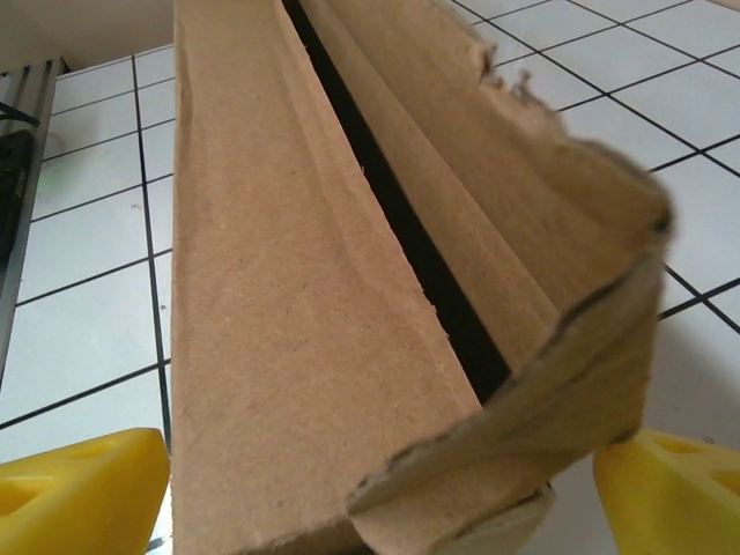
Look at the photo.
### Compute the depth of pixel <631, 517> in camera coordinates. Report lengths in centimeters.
8.0cm

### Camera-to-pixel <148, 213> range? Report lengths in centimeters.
37.1cm

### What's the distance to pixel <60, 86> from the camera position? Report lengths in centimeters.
56.2cm

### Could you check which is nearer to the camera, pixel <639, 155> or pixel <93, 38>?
pixel <639, 155>

